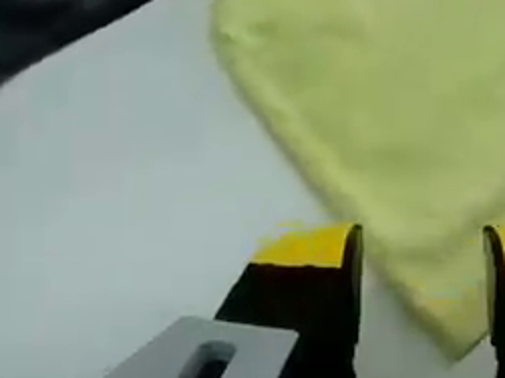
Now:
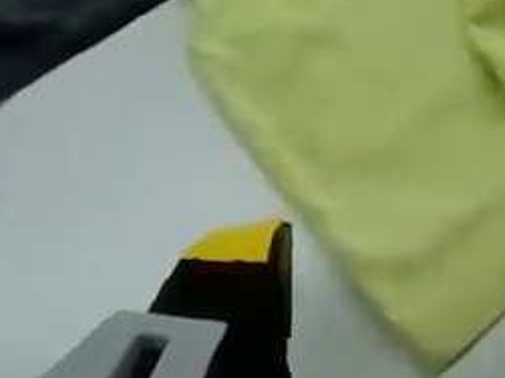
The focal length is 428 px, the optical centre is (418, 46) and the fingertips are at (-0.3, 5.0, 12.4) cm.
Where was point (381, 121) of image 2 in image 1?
[408, 114]
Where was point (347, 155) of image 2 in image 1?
[375, 146]
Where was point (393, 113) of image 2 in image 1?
[421, 107]
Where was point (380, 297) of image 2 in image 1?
[406, 282]
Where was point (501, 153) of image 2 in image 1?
out of view
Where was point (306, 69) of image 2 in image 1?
[332, 59]
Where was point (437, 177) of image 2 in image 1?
[463, 171]
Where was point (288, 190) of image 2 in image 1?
[313, 177]
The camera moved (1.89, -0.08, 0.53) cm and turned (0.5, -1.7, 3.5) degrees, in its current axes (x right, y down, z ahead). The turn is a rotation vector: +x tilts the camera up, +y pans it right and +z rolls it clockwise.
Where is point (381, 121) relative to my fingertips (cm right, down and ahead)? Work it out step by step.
Same point in image 1: (408, 114)
Lens distortion: small
Without the rotation = (408, 114) rotated by (-0.5, 1.7, -3.5) degrees = (425, 118)
Disparity in x = 425 - 381 = 44 px
Pixels from centre = 425 - 418 = 7 px
Depth = (focal length * move right - pixels from centre * move ahead) / disparity = (428 * 1.89 - 7 * 0.53) / 44 = (808.92 - 3.71) / 44 = 805.21 / 44 = 18.3 cm
Right of the camera = (x - centre x) * depth / focal length = (381 - 418) * 18.3 / 428 = -1.6 cm
Down from the camera = (y - centre y) * depth / focal length = (121 - 46) * 18.3 / 428 = 3.2 cm
From the fingertips = (right, down, depth) - fingertips = (-1.6, 3.2, 18.3) - (-0.3, 5.0, 12.4) = (-1.3, -1.8, 5.9) cm
Would the fingertips close on that exact spot? no
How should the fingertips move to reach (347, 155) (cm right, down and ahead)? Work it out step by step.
Same point in image 1: (375, 146)
Lens distortion: small
Without the rotation = (375, 146) rotated by (-0.5, 1.7, -3.5) degrees = (394, 152)
Disparity in x = 394 - 347 = 47 px
Pixels from centre = 394 - 418 = -24 px
Depth = (focal length * move right - pixels from centre * move ahead) / disparity = (428 * 1.89 - (-24) * 0.53) / 47 = (808.92 - (-12.72)) / 47 = 821.64 / 47 = 17.5 cm
Right of the camera ~ -3.0 cm
Down from the camera ~ 4.6 cm
From the fingertips = (right, down, depth) - fingertips = (-3.0, 4.6, 17.5) - (-0.3, 5.0, 12.4) = (-2.7, -0.4, 5.1) cm
Would the fingertips close on that exact spot? no
